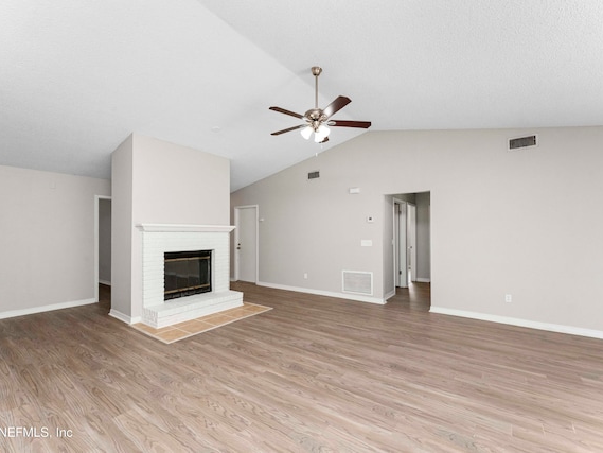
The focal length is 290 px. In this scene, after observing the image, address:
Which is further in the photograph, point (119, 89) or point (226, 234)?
point (226, 234)

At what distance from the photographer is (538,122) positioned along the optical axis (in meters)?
3.91

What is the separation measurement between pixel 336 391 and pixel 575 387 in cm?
207

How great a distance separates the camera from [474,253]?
4.62 m

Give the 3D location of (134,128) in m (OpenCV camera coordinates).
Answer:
(-2.40, -1.39, 4.08)

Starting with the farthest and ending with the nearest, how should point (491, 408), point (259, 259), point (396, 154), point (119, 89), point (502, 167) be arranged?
point (259, 259) → point (396, 154) → point (502, 167) → point (119, 89) → point (491, 408)

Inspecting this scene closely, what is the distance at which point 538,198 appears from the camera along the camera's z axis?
4150 mm

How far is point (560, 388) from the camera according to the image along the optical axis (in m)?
2.52

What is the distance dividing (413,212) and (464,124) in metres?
3.79

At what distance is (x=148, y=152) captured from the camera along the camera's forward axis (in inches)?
171

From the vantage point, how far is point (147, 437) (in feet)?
6.02

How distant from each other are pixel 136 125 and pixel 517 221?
5.64 metres

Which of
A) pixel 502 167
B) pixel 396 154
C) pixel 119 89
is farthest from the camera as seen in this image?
pixel 396 154

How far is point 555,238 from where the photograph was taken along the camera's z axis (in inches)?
159

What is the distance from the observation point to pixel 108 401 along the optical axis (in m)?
2.22

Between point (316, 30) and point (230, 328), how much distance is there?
11.9 feet

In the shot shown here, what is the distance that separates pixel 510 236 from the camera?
14.2 ft

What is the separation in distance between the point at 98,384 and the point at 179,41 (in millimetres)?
3215

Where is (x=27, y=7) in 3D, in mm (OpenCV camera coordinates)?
(-2082, -1654, 2143)

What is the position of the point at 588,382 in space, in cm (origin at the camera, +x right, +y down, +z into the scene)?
(256, 139, 264)

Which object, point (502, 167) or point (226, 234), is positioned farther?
point (226, 234)

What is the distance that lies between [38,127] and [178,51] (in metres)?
2.31

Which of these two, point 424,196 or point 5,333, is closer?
point 5,333
